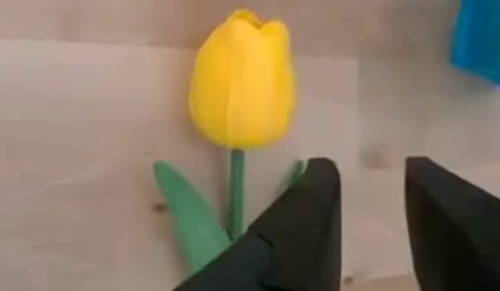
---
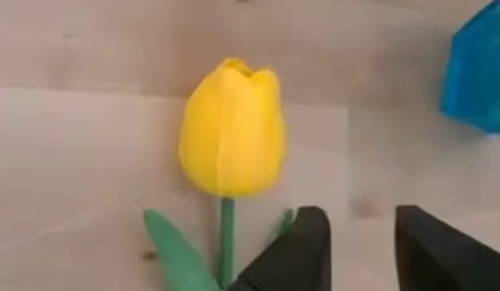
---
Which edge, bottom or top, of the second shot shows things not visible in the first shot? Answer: top
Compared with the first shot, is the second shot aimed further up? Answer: yes
